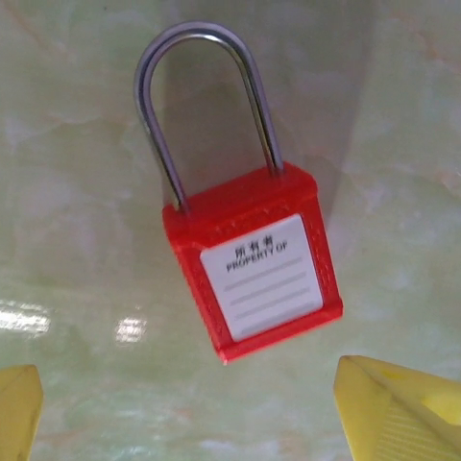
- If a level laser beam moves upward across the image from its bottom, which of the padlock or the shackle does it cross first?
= the padlock
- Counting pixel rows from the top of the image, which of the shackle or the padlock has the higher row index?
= the padlock
